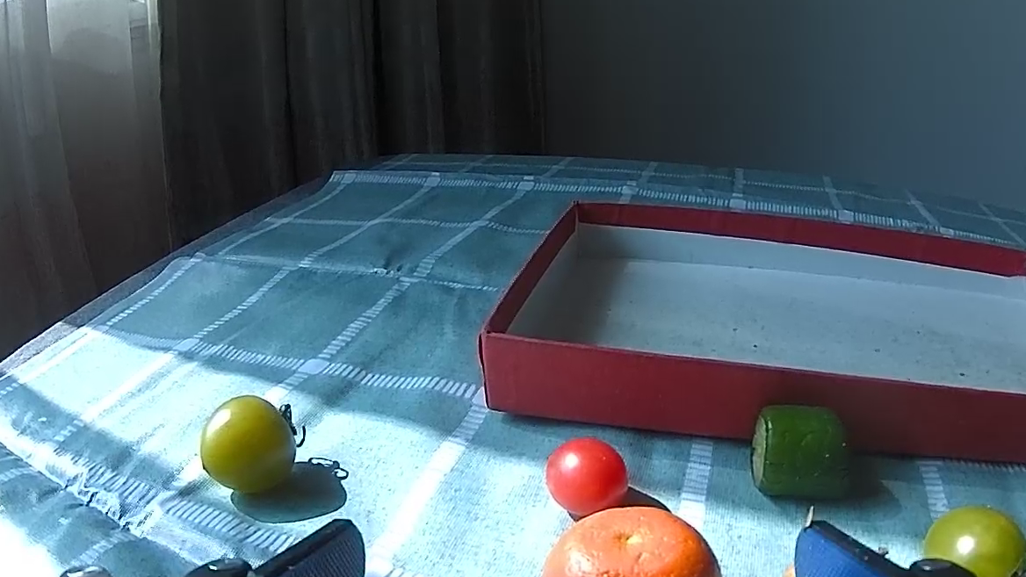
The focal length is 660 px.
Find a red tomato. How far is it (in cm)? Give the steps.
Location: (585, 476)
Edges: (547, 488), (624, 462)
Apparent size = sqrt((624 - 547)^2 + (488 - 462)^2) = 81 px
True size: about 2.6 cm
Distance = focal length * true size / apparent size = 660 * 2.6 / 81 = 21.2 cm
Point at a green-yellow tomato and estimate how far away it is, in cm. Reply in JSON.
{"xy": [980, 539], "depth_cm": 15.9}
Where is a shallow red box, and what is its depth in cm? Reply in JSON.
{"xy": [648, 318], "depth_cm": 33.2}
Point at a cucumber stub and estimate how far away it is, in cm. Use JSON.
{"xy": [799, 457], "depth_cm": 20.7}
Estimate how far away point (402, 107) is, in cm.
98.6
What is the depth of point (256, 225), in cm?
49.9
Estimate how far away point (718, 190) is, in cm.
57.8
